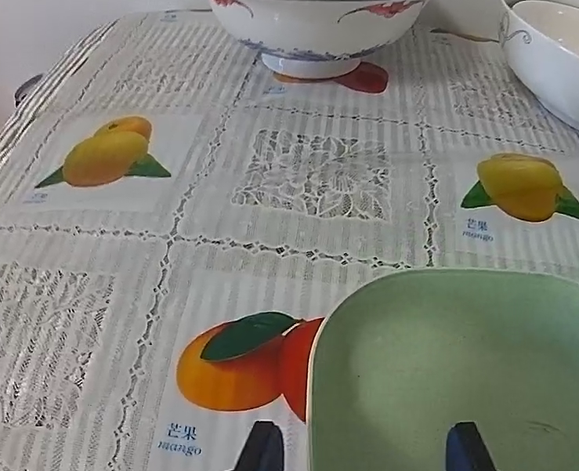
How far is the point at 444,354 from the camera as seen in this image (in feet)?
0.569

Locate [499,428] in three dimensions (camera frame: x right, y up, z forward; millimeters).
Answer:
(78, -72, 158)

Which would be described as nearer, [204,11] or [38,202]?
[38,202]

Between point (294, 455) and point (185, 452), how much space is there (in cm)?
4.1

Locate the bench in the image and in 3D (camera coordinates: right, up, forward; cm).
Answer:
(74, 317), at (-10.0, -3.4, 20.5)

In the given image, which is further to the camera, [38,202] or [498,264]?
[38,202]

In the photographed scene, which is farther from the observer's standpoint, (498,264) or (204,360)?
(498,264)

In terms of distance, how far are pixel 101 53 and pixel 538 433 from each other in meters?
0.416

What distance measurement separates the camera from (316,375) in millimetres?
149

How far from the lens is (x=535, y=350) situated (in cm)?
17.2

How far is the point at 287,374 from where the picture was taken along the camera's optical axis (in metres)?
0.185

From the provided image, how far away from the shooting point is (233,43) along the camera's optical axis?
1.236 ft

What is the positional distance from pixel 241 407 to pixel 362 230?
0.343ft

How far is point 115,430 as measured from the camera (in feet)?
0.557

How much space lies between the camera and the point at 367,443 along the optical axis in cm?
15.1

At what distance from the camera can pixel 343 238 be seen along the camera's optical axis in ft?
0.755

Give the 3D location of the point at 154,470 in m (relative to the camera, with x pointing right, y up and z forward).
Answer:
(-0.053, -0.084, 0.159)

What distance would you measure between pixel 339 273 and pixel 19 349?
154 mm
